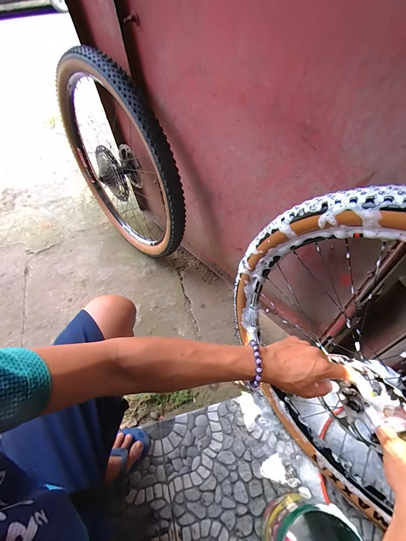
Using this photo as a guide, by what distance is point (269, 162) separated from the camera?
50.7cm

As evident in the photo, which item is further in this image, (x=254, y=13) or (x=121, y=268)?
(x=121, y=268)

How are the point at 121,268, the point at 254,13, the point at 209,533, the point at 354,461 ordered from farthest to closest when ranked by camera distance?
the point at 121,268 → the point at 354,461 → the point at 209,533 → the point at 254,13

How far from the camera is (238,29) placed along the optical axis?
411mm

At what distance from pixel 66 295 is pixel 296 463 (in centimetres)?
95.8

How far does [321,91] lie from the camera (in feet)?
1.202

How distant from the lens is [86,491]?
0.410 metres

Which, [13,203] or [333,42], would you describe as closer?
[333,42]

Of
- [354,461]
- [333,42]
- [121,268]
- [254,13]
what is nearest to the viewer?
[333,42]

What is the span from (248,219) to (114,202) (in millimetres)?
856

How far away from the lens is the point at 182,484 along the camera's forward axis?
26.10 inches

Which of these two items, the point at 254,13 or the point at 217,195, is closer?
the point at 254,13

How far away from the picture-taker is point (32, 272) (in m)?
1.124

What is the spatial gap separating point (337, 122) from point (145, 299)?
831mm

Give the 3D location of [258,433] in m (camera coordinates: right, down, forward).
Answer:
(0.152, 0.447, 0.719)

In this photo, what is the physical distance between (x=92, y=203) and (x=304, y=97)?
1189mm

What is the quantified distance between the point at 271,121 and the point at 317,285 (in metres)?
0.380

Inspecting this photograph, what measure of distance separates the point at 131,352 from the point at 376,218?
36.8 cm

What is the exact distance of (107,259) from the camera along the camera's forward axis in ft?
3.766

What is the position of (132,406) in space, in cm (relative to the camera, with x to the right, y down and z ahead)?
(-21.4, 41.4, 79.9)

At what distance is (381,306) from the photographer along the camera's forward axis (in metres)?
0.600

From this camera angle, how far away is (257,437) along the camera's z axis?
714mm

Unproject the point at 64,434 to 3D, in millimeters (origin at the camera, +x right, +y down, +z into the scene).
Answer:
(-247, 295, 470)
